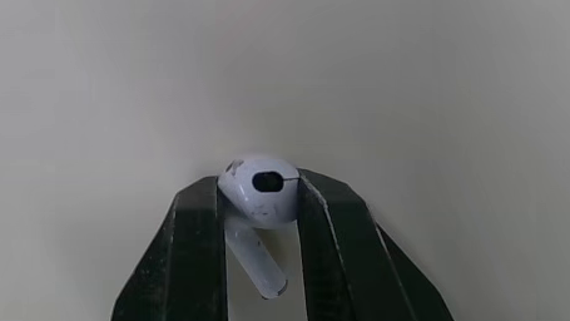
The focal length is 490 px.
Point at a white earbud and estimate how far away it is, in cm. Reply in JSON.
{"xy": [258, 183], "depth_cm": 9.4}
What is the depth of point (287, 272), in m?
0.100
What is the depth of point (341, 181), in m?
0.099
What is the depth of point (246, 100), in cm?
10.1
